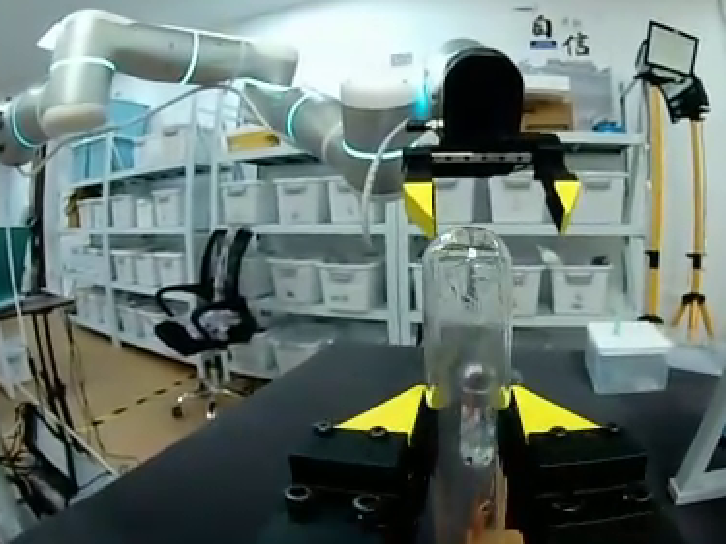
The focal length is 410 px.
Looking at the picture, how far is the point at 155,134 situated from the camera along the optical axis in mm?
2541

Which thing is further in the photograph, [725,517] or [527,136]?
[527,136]

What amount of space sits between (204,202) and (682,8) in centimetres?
342.1

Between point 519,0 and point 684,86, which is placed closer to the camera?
point 684,86

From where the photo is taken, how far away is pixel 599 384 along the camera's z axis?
442 millimetres

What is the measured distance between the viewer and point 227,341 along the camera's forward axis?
1851 millimetres

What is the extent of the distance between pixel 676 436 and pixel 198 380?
265.6cm

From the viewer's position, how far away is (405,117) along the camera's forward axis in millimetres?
465

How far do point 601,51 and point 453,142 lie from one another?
230.6 centimetres

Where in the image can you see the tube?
(467, 324)

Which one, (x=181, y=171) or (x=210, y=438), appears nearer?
(x=210, y=438)

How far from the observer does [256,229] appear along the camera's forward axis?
2197mm

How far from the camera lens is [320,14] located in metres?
2.54

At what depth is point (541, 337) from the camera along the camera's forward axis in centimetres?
195.8

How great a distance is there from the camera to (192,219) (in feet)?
8.11

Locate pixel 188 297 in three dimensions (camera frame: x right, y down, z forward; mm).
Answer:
(-1167, 176, 2535)

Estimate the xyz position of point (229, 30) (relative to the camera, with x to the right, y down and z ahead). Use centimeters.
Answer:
(-126.0, -195.0, 289.9)

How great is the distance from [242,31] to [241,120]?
82.9 cm
